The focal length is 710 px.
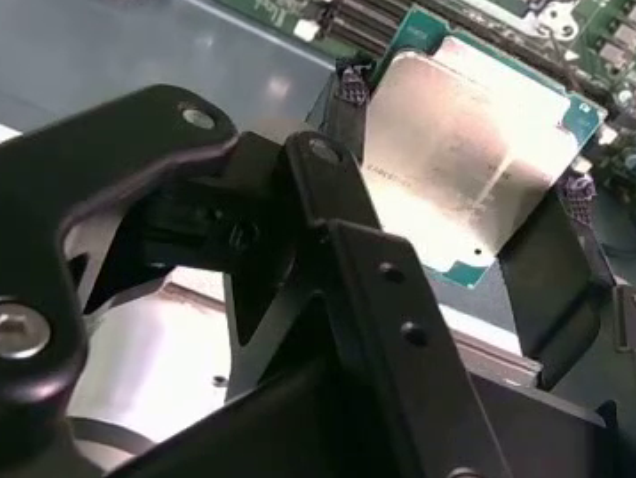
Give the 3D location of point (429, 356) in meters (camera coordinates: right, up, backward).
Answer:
(0.013, -0.013, -0.079)

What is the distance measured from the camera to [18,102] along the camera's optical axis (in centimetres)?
22.6

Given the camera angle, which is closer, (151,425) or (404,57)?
(404,57)

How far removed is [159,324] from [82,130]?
1.233 ft

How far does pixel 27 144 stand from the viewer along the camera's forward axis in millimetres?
89

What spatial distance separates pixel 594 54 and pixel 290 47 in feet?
0.46

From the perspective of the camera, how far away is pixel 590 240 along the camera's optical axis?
13.5cm

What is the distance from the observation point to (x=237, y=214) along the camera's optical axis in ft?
0.36

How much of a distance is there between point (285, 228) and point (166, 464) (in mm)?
48

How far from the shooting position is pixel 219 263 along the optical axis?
11.2 centimetres

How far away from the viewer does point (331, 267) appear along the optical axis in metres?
0.09

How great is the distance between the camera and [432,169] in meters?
0.15

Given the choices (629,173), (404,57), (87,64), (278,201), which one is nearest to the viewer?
(278,201)

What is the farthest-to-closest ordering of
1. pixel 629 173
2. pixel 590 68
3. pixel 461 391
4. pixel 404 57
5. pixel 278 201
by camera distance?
pixel 629 173 → pixel 590 68 → pixel 404 57 → pixel 278 201 → pixel 461 391

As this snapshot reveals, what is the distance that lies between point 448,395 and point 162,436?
1.256 feet

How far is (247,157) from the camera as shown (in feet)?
0.38

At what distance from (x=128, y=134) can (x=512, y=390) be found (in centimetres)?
6.2

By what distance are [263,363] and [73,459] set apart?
3.6 centimetres

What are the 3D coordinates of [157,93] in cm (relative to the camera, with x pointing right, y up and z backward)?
(-2.4, 2.2, -10.9)

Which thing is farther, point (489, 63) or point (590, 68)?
point (590, 68)

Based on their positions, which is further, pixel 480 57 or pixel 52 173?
pixel 480 57

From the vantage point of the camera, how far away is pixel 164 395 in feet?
1.45

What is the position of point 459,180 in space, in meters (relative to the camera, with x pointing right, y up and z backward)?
(0.030, 0.012, -0.147)
